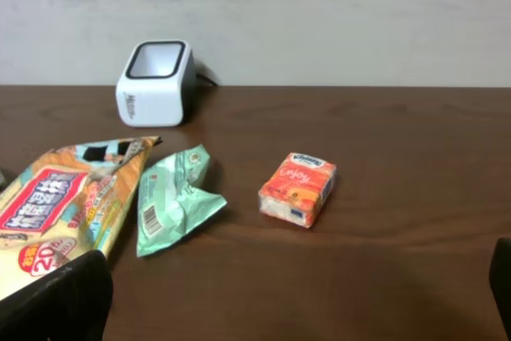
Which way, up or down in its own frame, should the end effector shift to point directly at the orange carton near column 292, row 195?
down

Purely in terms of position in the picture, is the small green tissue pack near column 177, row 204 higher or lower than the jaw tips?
higher

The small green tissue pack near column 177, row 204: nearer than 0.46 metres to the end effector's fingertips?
yes

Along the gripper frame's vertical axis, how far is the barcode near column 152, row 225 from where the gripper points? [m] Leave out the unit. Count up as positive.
-0.119

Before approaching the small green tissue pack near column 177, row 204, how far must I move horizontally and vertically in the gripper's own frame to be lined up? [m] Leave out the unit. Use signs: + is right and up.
-0.097, -0.104

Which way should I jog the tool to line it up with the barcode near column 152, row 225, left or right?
left

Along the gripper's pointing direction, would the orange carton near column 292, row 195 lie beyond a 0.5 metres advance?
no

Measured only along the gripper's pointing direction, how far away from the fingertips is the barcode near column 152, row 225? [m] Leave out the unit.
0.181

